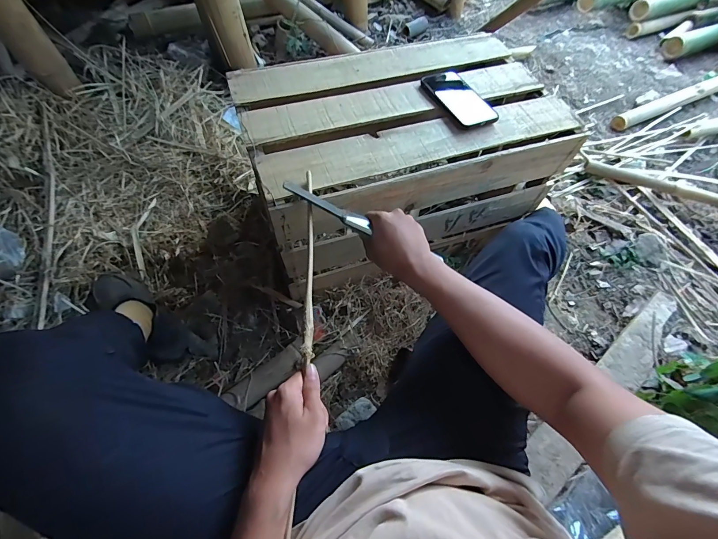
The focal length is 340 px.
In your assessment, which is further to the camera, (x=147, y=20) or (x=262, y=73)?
(x=147, y=20)

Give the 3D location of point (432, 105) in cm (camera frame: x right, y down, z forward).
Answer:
(13.4, -29.9, 62.1)

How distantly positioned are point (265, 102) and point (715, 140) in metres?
1.470

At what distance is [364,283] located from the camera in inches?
31.01

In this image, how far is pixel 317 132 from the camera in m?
0.588

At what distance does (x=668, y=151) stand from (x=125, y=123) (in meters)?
1.711

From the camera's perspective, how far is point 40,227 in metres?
0.818

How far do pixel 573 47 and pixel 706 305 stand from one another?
127.5 centimetres

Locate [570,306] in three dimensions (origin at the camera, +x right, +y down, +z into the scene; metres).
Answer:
(0.537, 0.094, 0.864)

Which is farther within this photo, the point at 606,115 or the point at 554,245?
the point at 606,115

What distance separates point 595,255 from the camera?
2.988ft

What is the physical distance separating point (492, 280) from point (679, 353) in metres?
0.583

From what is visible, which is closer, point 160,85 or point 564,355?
point 564,355

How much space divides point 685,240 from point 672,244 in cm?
5.8

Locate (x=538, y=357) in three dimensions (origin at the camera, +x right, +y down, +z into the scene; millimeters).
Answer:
(193, 95, 367)

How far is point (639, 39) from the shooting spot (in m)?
1.571

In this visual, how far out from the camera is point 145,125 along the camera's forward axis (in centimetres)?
101.1

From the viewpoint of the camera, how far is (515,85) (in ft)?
2.206

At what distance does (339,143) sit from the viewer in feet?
1.877

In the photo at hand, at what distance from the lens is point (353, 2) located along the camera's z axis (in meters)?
1.369

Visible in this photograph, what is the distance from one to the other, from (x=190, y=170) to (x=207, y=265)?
12.41 inches

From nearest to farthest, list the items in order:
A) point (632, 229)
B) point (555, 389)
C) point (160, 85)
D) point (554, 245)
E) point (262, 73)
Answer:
1. point (555, 389)
2. point (554, 245)
3. point (262, 73)
4. point (632, 229)
5. point (160, 85)

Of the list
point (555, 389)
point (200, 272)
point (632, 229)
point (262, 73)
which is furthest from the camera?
point (632, 229)
